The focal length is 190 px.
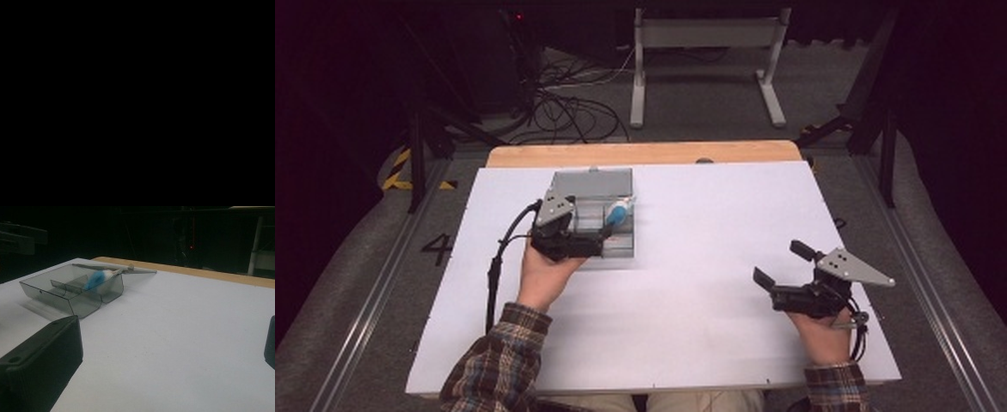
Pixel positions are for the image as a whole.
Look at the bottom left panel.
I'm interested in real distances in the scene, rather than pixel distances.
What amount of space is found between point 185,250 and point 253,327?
184.3 cm

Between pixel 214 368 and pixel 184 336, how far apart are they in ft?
0.211

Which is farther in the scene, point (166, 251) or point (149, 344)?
point (166, 251)

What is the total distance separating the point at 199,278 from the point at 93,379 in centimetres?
32.7

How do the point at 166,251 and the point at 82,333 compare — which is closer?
the point at 82,333

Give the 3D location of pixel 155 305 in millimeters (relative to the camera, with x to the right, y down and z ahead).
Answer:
(33, -7, 345)

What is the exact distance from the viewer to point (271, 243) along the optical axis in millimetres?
1512

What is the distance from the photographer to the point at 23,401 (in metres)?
0.058

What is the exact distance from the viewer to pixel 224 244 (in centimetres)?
169.5

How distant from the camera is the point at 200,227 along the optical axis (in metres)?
1.830

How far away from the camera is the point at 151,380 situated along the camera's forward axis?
20.3 centimetres

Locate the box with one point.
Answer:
[68, 297]

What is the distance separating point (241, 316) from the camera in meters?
0.280

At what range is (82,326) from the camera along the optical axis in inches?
12.34

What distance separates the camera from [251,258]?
58.35 inches

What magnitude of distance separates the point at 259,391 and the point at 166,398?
91 millimetres

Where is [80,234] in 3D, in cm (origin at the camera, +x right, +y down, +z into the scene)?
(-34.3, -44.9, 115.4)

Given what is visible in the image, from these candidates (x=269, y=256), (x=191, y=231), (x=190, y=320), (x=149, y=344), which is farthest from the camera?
(x=191, y=231)
